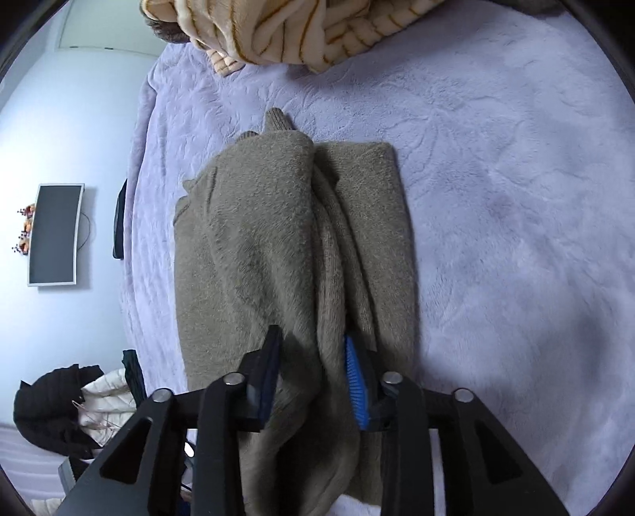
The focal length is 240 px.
Q: Relative to the camera, is pixel (126, 141) farther off than pixel (389, 283)? Yes or no?
A: yes
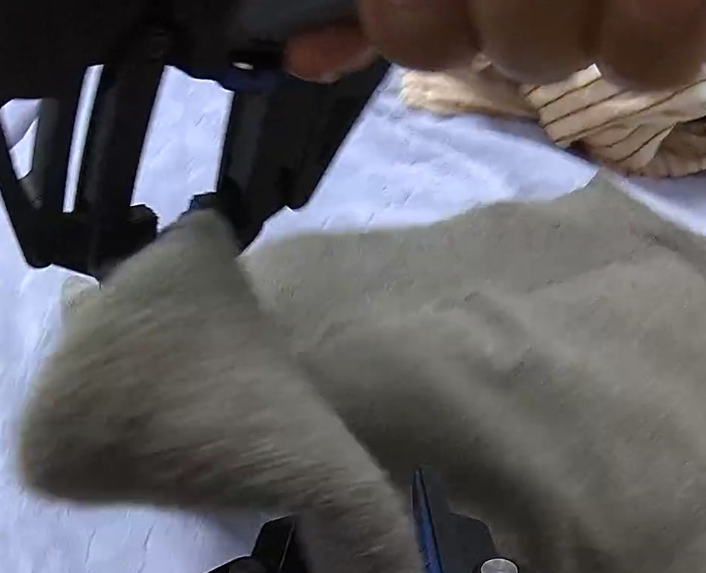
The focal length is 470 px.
Q: Relative to the camera, is pixel (166, 136) farther off than pixel (306, 239)? Yes or no?
A: yes
